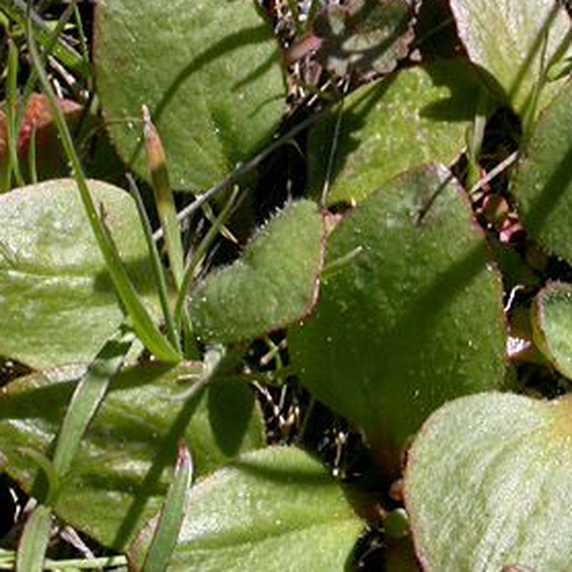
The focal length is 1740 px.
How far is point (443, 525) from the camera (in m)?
0.197
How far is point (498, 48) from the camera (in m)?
0.223
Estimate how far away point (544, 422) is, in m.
0.208
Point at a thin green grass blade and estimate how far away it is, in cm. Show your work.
Location: (99, 229)
Opposite edges: (29, 36), (157, 356)
Apparent span = sqrt((157 - 29)**2 + (356 - 36)**2) = 345 px
Physical span ~ 4.0 cm
Depth = focal length * physical span / apparent span = 1740 * 4.0 / 345 = 20.2 cm
